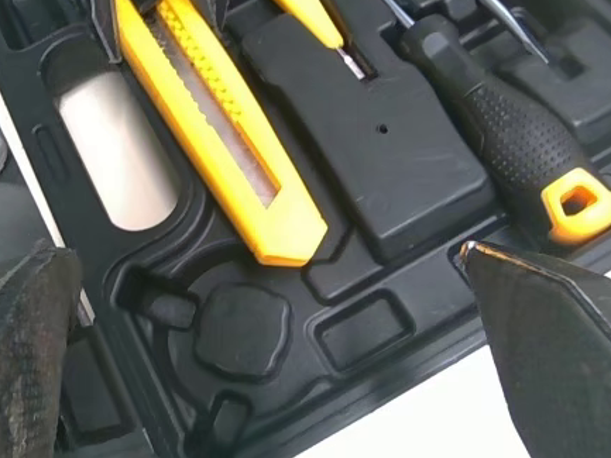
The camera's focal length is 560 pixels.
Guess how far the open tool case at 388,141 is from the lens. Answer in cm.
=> Close to 17.4 centimetres.
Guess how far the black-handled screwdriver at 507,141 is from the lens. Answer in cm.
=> Close to 16.2 centimetres.
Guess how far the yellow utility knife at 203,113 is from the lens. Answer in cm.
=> Close to 17.6 centimetres.
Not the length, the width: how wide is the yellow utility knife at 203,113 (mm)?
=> I'd put it at 28 millimetres.
